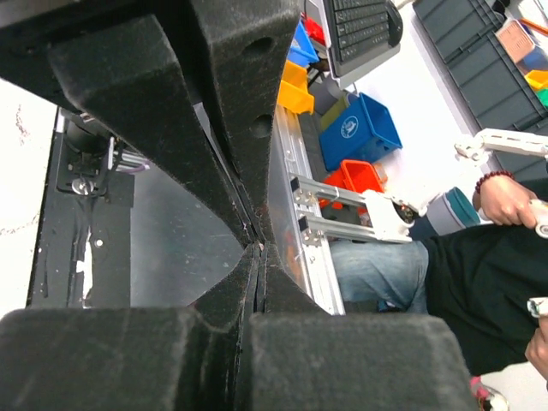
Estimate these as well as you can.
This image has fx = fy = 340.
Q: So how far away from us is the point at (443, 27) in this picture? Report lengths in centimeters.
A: 215.6 centimeters.
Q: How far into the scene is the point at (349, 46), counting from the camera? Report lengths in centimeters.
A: 59.2 centimeters.
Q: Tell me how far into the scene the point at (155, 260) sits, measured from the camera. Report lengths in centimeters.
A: 55.0 centimeters.
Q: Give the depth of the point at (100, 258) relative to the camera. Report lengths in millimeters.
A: 500 millimeters.
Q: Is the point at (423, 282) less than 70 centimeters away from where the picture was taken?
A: No.
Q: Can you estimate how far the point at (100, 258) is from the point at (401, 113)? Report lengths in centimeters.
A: 236.9 centimeters.
